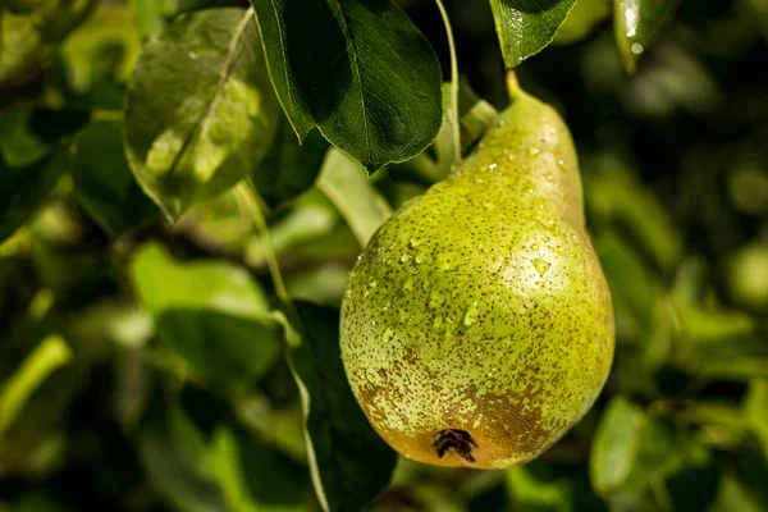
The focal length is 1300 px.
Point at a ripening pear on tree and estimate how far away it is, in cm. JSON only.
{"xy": [483, 305], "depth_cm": 32.1}
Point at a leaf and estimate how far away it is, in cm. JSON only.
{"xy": [200, 109], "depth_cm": 37.2}
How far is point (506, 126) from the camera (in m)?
0.373
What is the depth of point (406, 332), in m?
0.322
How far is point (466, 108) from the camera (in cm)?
38.2
